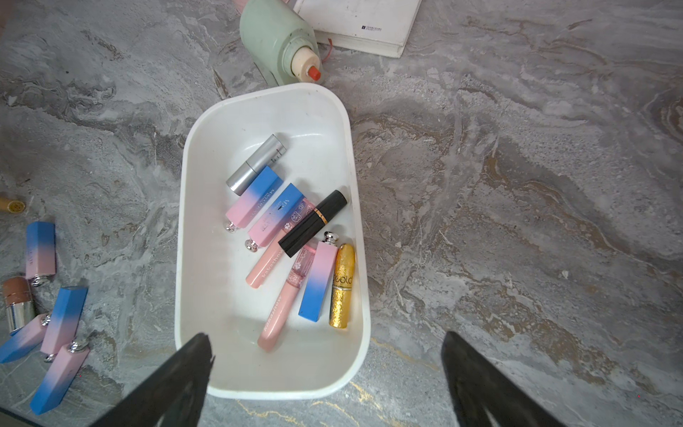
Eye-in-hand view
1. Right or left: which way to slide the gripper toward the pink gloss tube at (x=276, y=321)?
Left, I think.
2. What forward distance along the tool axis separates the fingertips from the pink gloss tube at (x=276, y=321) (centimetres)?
10.7 cm forward.
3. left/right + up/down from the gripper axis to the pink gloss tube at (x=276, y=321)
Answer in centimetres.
Go 5.5 cm to the left and 11.3 cm down.
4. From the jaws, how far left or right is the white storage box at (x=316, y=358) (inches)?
0.5 in to the left, roughly.
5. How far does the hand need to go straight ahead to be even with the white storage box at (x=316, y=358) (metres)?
Something like 0.081 m.
